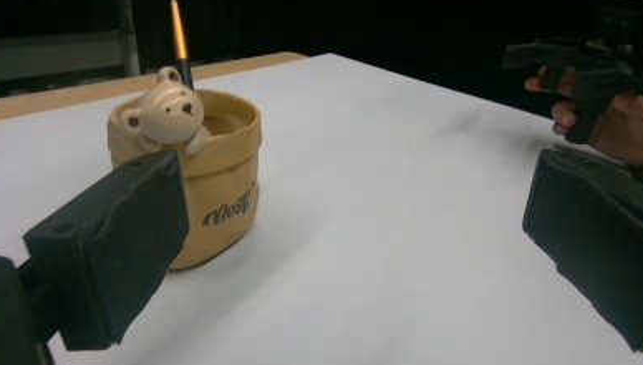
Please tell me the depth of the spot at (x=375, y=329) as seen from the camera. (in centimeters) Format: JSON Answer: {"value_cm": 18.8}
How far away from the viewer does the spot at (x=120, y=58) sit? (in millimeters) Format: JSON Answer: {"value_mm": 1703}
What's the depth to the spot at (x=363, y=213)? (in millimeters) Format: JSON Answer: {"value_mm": 274}
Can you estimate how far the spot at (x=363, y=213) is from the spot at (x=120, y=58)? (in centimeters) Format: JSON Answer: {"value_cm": 183.7}
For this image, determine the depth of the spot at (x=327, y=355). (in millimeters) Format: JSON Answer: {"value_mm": 172}
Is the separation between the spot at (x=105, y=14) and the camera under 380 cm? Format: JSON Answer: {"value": true}
